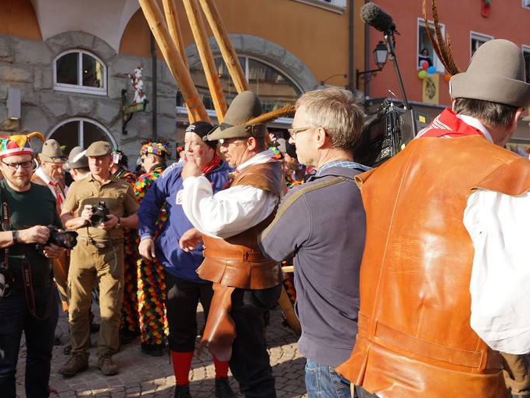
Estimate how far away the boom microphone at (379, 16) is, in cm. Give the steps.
Edge pixels: (363, 5), (394, 31)
True size across the view ≈ 28.5 cm
Size in the image = sqrt((394 - 363)^2 + (31 - 5)^2) = 40 px
Focal length ≈ 550 px
Depth = focal length * true size / size in the image = 550 * 28.5 / 40 = 391.9 cm
